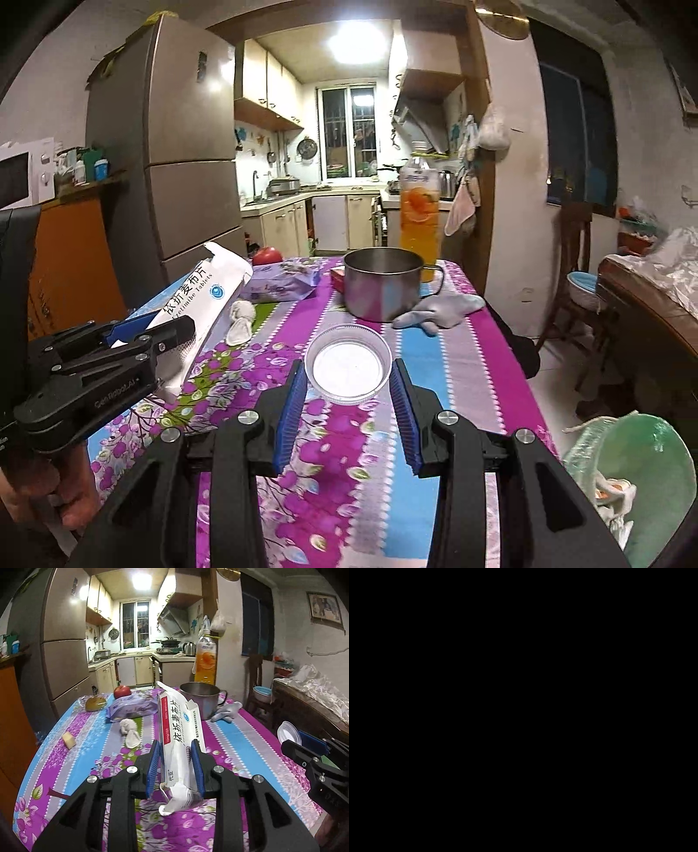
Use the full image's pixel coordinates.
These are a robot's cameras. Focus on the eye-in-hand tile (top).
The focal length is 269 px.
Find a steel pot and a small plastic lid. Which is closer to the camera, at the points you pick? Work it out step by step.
Steel pot: pixel (384, 287), depth ≈ 41.0 cm
Small plastic lid: pixel (348, 370), depth ≈ 12.8 cm
Compare the depths: 12.8 < 41.0
Answer: small plastic lid
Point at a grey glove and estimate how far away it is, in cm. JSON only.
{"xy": [441, 312], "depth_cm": 39.7}
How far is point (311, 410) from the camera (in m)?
0.280
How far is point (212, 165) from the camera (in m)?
0.968
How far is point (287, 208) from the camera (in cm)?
216.1
